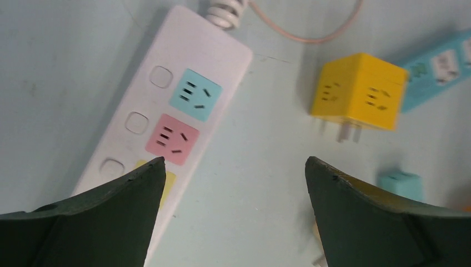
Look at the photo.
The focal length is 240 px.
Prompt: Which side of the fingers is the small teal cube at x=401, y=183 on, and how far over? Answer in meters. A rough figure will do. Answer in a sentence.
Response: Lining my fingers up with the small teal cube at x=401, y=183 takes a sideways move of 0.19 meters to the right.

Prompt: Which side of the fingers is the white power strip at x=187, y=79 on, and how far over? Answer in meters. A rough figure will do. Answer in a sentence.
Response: Lining my fingers up with the white power strip at x=187, y=79 takes a sideways move of 0.04 meters to the left.

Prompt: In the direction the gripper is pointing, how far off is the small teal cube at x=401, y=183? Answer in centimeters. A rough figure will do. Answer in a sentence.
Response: The approach-axis offset between the TCP and the small teal cube at x=401, y=183 is 5 centimeters.

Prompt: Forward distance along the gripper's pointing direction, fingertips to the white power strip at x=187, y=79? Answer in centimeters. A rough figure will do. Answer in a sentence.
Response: The approach-axis offset between the TCP and the white power strip at x=187, y=79 is 8 centimeters.

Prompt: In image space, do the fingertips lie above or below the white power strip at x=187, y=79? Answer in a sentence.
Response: The fingertips appear below the white power strip at x=187, y=79 in the photo.

